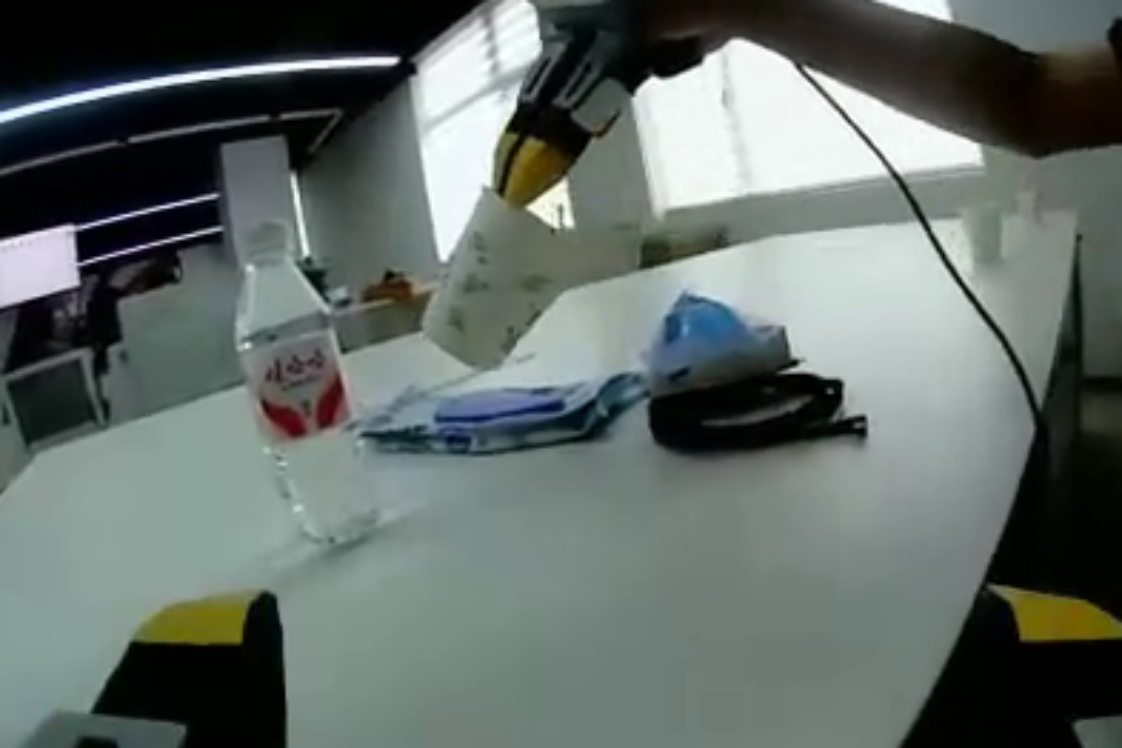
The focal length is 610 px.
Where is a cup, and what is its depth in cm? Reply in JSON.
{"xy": [486, 272], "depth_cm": 30.9}
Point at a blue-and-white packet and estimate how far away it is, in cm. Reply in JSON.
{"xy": [492, 412], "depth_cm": 44.2}
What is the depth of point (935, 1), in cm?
201.7
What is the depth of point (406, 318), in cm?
364.3
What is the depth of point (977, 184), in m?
2.12
